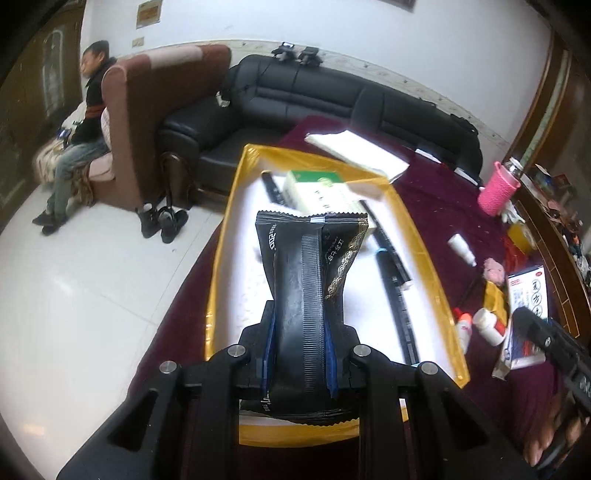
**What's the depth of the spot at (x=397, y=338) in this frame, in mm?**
~193mm

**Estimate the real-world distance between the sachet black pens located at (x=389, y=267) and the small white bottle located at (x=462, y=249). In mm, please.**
~173mm

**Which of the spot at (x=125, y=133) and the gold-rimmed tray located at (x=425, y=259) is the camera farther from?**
The spot at (x=125, y=133)

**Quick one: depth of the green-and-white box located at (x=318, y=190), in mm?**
~234mm

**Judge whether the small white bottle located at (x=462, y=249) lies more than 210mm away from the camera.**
Yes

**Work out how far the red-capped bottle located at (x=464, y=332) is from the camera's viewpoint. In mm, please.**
~192mm

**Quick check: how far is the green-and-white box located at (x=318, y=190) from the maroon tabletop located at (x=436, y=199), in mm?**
~315mm

